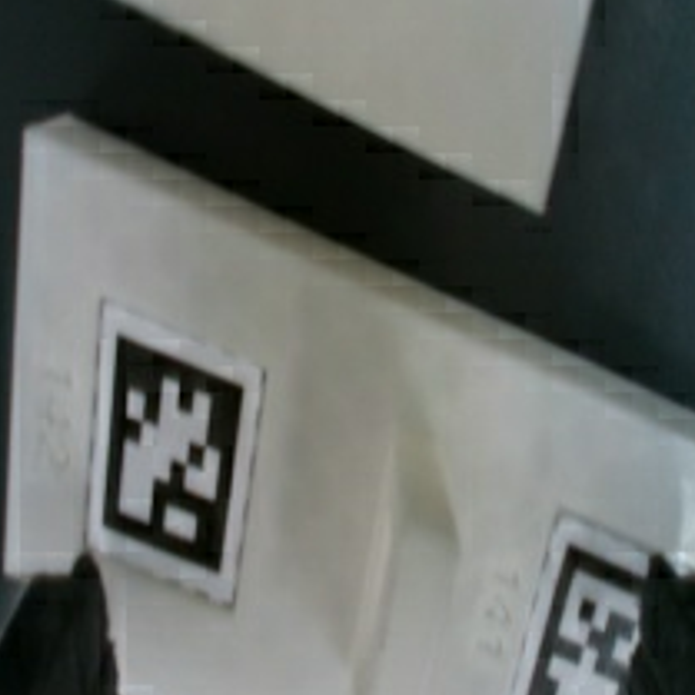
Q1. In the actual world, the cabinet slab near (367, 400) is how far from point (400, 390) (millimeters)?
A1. 5 mm.

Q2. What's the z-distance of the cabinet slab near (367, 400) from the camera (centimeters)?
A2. 8.0 cm.

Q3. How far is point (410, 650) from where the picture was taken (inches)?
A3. 2.8 in.

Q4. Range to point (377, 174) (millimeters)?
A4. 87 mm.

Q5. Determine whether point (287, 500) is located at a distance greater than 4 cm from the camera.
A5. Yes.

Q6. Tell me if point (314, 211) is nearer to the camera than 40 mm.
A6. No.

